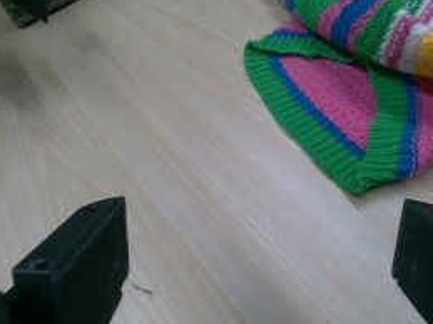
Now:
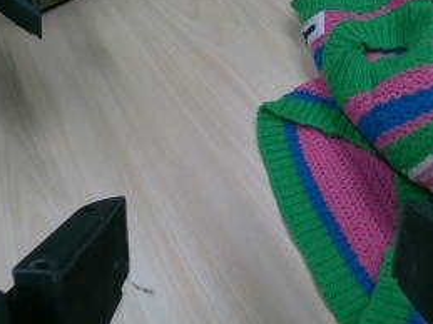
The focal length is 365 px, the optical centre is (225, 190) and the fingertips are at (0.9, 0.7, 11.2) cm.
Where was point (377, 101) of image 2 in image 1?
[344, 5]
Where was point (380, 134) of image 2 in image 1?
[350, 28]
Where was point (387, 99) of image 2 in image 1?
[351, 0]
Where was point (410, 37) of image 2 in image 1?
out of view
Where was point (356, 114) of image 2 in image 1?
[328, 24]
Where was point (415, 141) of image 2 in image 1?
[378, 18]
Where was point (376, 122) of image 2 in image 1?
[345, 20]
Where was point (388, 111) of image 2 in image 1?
[353, 7]
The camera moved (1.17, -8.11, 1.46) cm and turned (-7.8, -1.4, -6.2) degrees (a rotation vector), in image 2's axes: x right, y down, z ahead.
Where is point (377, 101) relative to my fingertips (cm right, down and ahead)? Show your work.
In image 1: (344, 5)
Lens distortion: small
Without the rotation = (344, 5) rotated by (7.8, 1.4, 6.2) degrees = (388, -48)
Parallax in y = -48 - 101 = -149 px
Pixels from centre = -48 - 190 = -238 px
Depth = (focal length × move down - pixels from centre × move ahead) / parallax = (365 × (-8.11) - (-238) × 1.46) / (-149) = (-2960.15 - (-347.48)) / (-149) = -2612.67 / (-149) = 17.5 cm
Right of the camera = (x - centre x) × depth / focal length = (377 - 225) × 17.5 / 365 = 7.3 cm
Down from the camera = (y - centre y) × depth / focal length = (101 - 190) × 17.5 / 365 = -4.3 cm
From the fingertips = (right, down, depth) - fingertips = (7.3, -4.3, 17.5) - (0.9, 0.7, 11.2) = (6.4, -5.0, 6.3) cm
Between the fingers? no
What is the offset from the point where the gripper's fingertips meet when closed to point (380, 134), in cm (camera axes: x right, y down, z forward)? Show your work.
In image 1: (350, 28)
Lens distortion: small
Without the rotation = (350, 28) rotated by (7.8, 1.4, 6.2) degrees = (391, -21)
Parallax in y = -21 - 134 = -155 px
Pixels from centre = -21 - 190 = -211 px
Depth = (focal length × move down - pixels from centre × move ahead) / parallax = (365 × (-8.11) - (-211) × 1.46) / (-155) = (-2960.15 - (-308.06)) / (-155) = -2652.09 / (-155) = 17.1 cm
Right of the camera = (x - centre x) × depth / focal length = (380 - 225) × 17.1 / 365 = 7.3 cm
Down from the camera = (y - centre y) × depth / focal length = (134 - 190) × 17.1 / 365 = -2.6 cm
From the fingertips = (right, down, depth) - fingertips = (7.3, -2.6, 17.1) - (0.9, 0.7, 11.2) = (6.4, -3.3, 5.9) cm
Between the fingers? no
